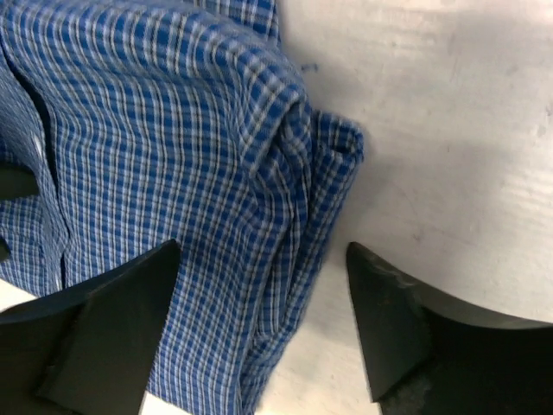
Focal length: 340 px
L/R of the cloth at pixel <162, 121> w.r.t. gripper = left
